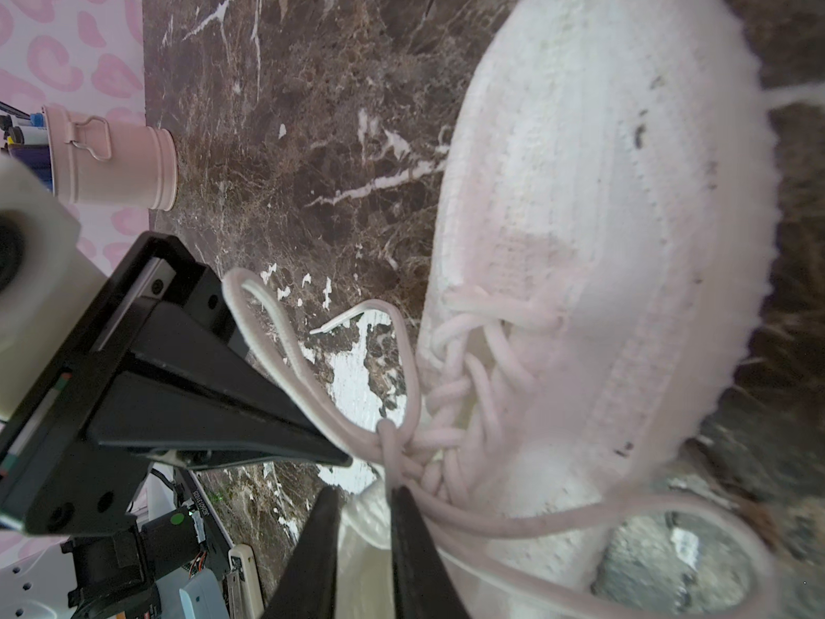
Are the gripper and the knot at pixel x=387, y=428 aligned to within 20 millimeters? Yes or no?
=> yes
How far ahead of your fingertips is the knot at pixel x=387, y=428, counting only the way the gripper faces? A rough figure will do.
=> 2 centimeters
